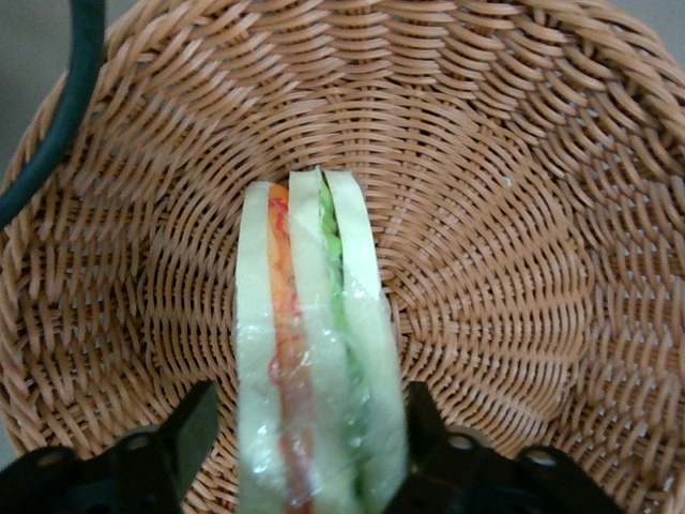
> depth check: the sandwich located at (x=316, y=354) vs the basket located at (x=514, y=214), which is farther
the basket
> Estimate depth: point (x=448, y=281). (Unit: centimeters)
about 19.0 centimeters
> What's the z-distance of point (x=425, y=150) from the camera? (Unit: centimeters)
about 18.2 centimeters
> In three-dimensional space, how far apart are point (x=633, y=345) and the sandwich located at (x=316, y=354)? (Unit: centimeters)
about 14.6 centimeters
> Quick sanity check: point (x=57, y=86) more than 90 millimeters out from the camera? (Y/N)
Y
